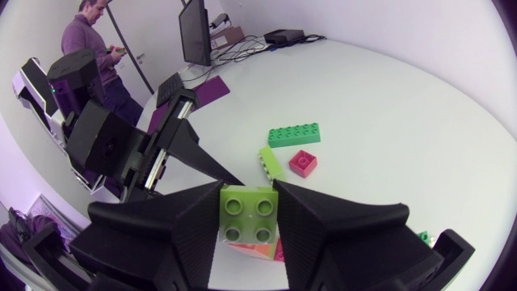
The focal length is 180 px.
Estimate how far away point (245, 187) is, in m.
0.106
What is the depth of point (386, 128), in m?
0.272
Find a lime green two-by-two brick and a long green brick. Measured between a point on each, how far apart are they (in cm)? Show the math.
Lime green two-by-two brick: pixel (249, 205), depth: about 9.6 cm
Long green brick: pixel (295, 134), depth: about 31.9 cm
Gap in the image plane: about 8.8 cm
Depth gap = 31.9 - 9.6 = 22.3 cm
Total distance = sqrt(gap in the image plane^2 + depth gap^2) = sqrt(8.8^2 + 22.3^2) = 24.0 cm
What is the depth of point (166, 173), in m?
0.396
